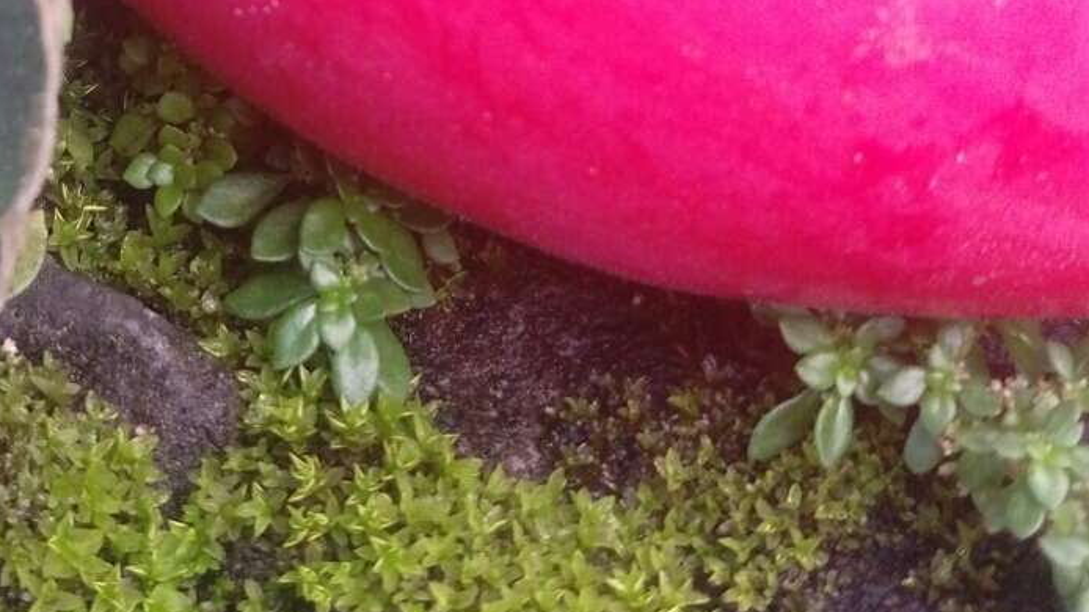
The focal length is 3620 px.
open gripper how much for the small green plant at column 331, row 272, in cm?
1.1 cm.
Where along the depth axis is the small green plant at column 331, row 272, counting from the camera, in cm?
14.5 cm.
